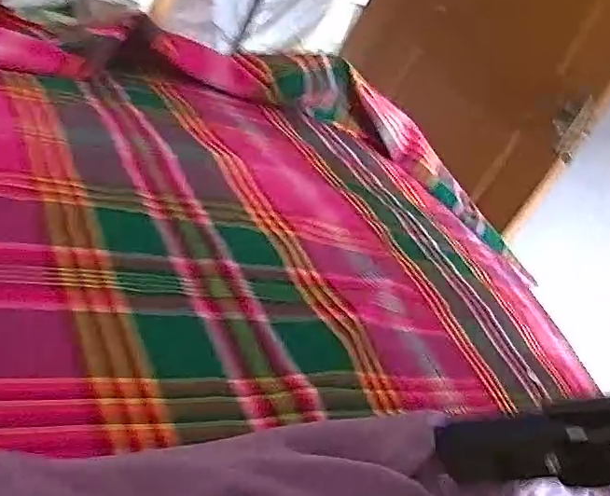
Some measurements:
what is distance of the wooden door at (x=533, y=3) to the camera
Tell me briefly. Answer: Seen from the camera, the wooden door at (x=533, y=3) lies at a depth of 142.7 centimeters.
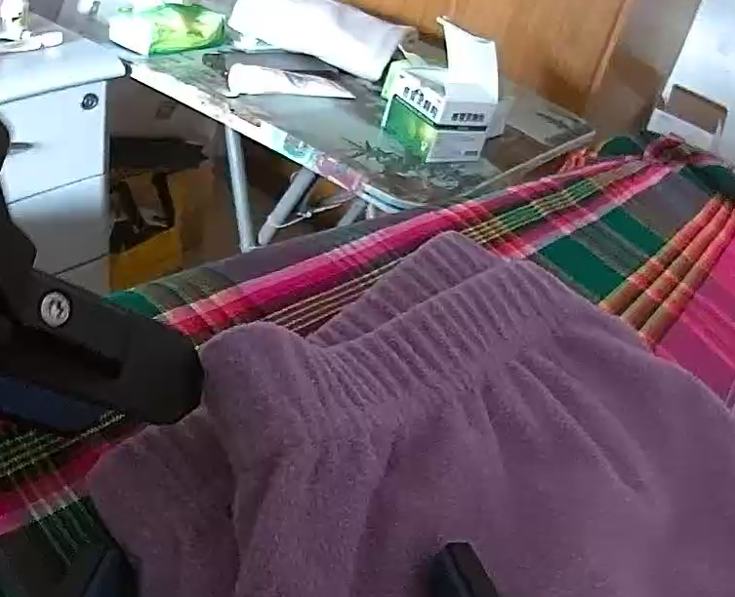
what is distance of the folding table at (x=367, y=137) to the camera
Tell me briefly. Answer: Seen from the camera, the folding table at (x=367, y=137) lies at a depth of 63.2 centimeters.
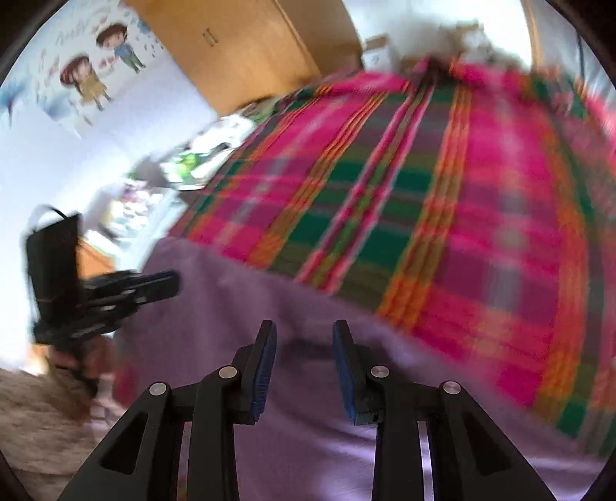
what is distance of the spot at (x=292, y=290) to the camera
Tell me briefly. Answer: Seen from the camera, the spot at (x=292, y=290) lies at a depth of 16.9 centimeters.
